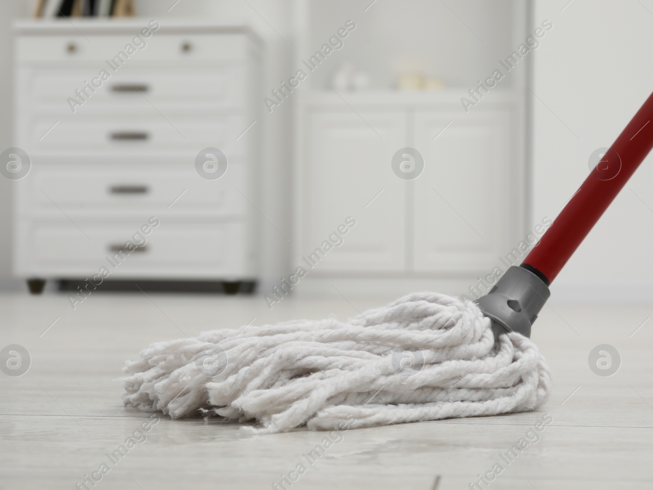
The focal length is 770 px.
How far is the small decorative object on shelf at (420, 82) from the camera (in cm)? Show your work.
Opposite edges: (397, 82), (443, 82)
Real size ≈ 18.4 cm
Size in pixels = 443 − 397 = 46 px
Distance = focal length × real size / size in pixels = 770 × 18.4 / 46 = 308.0 cm
